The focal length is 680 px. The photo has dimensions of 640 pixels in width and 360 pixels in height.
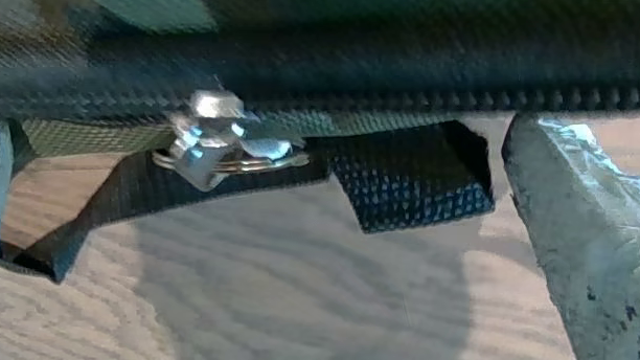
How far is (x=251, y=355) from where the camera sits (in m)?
0.308

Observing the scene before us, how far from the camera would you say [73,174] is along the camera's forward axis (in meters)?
0.269

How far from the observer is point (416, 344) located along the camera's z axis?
0.293 m

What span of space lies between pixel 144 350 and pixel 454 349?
0.140 meters

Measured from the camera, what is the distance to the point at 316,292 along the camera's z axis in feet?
0.941

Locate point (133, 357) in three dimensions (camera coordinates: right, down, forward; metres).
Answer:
(-0.090, 0.086, 0.318)

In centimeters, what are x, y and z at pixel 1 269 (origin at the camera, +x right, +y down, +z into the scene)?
(-15.2, 4.3, 30.4)

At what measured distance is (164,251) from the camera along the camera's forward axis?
28.7cm

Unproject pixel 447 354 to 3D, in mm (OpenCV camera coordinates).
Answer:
(51, 72, 293)

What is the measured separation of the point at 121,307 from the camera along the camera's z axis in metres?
0.304

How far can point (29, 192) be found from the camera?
27.6cm

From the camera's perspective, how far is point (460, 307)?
0.923ft

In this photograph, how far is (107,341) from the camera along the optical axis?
315 mm
